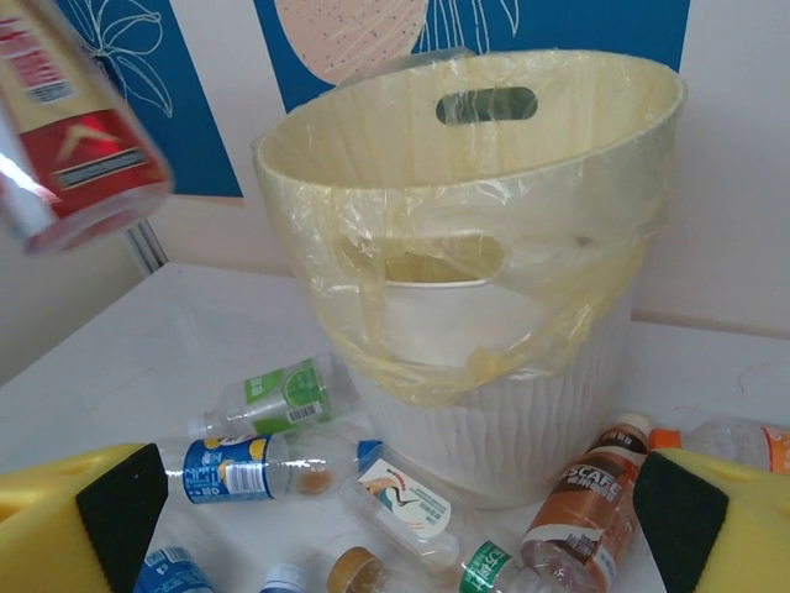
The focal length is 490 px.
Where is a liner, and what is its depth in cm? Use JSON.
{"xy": [370, 247], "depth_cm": 23.2}
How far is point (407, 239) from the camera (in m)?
0.224
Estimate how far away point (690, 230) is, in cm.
47.1
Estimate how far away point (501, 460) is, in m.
0.349
